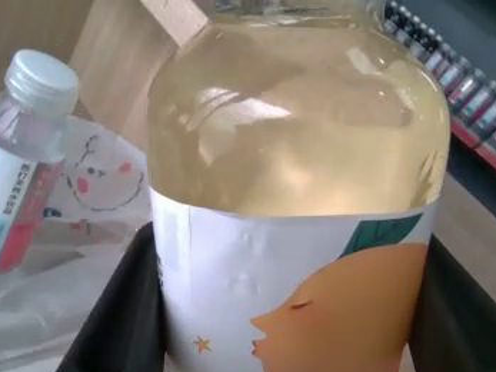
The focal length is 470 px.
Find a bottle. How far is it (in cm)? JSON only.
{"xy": [293, 213], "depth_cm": 7.9}
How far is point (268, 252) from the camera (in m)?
0.081
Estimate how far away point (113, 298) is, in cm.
9.3
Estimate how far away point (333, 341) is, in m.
0.090
